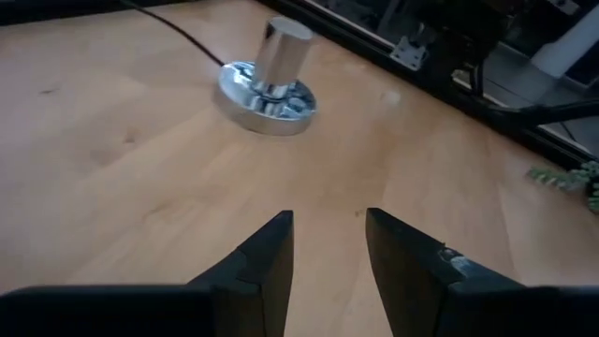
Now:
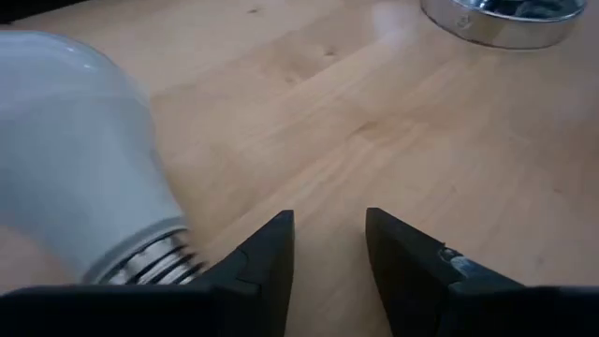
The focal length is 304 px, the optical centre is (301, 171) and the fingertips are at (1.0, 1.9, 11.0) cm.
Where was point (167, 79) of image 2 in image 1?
out of view
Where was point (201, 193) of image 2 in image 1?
out of view
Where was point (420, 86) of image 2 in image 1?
[208, 166]
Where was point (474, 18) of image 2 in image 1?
[247, 114]
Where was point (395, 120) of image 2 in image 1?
[183, 198]
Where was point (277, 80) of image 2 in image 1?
[76, 168]
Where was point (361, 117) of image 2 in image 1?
[157, 198]
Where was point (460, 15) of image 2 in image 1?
[237, 111]
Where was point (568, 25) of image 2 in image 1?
[308, 121]
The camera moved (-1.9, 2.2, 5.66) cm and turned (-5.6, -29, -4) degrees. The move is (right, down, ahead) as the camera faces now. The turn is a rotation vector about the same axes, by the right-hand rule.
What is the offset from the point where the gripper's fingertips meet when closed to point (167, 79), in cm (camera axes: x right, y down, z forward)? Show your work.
Match in image 1: out of view, so can't triangulate
Depth by eye ≈ 17.1 cm
Right of the camera = (x − centre x) × depth ÷ focal length = (167 − 301) × 17.1 ÷ 304 = -7.5 cm
Down from the camera = (y − centre y) × depth ÷ focal length = (79 − 171) × 17.1 ÷ 304 = -5.2 cm
Offset = (right, down, depth) − fingertips = (-7.5, -5.2, 17.1) − (1.0, 1.9, 11.0) = (-8.5, -7.1, 6.1) cm
Between the fingers? no
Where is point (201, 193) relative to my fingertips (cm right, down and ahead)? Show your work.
Match in image 1: out of view, so can't triangulate
Depth by eye ≈ 12.7 cm
Right of the camera = (x − centre x) × depth ÷ focal length = (201 − 301) × 12.7 ÷ 304 = -4.2 cm
Down from the camera = (y − centre y) × depth ÷ focal length = (193 − 171) × 12.7 ÷ 304 = 0.9 cm
Offset = (right, down, depth) − fingertips = (-4.2, 0.9, 12.7) − (1.0, 1.9, 11.0) = (-5.2, -1.0, 1.7) cm
Between the fingers? no
